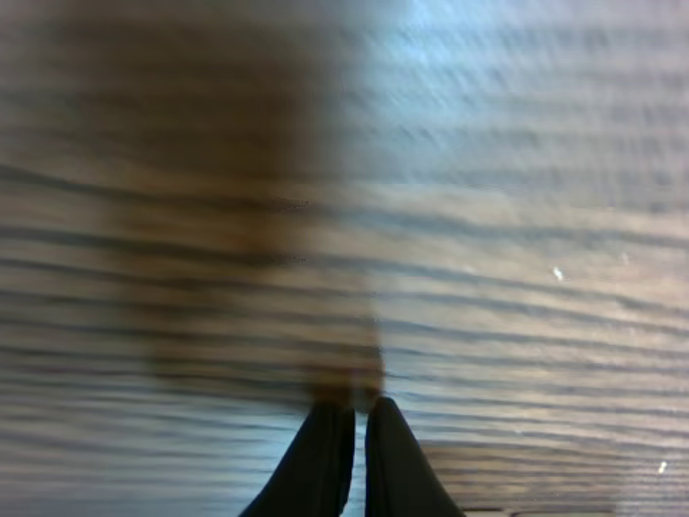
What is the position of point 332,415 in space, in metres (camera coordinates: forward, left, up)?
(0.082, 0.002, -0.028)

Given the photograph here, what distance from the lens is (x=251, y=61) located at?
75 millimetres

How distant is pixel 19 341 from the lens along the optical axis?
3.39 inches

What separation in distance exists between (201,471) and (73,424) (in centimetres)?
2.8

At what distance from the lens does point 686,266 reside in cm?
9.8

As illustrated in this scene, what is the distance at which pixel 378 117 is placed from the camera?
0.08 metres

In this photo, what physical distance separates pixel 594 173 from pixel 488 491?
0.08 m

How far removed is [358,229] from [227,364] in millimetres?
37

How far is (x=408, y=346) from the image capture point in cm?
9.6

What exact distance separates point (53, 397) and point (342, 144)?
74 millimetres

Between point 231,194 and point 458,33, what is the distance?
0.155 feet

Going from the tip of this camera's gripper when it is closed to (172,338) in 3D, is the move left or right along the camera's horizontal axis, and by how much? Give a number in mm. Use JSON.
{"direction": "left", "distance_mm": 32}

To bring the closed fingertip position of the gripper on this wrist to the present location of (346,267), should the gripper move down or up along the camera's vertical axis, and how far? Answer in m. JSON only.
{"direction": "up", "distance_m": 0.032}

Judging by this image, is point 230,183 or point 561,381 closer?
point 230,183

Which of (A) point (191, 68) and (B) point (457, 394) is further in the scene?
(B) point (457, 394)

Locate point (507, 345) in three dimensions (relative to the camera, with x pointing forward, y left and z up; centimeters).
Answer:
(9.9, -3.5, -1.8)

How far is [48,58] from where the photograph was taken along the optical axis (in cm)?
7.2

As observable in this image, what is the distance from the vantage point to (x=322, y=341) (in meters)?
0.09

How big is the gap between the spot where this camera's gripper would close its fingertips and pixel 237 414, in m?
0.02

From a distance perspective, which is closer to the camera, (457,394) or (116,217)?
(116,217)

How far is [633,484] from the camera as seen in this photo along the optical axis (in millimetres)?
117

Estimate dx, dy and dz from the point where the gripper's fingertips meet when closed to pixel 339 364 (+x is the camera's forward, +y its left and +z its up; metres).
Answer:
(0.000, 0.000, 0.012)

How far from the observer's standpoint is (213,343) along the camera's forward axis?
91 millimetres

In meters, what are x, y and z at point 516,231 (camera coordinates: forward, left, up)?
(0.091, -0.033, 0.005)

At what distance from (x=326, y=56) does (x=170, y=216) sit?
0.04 m
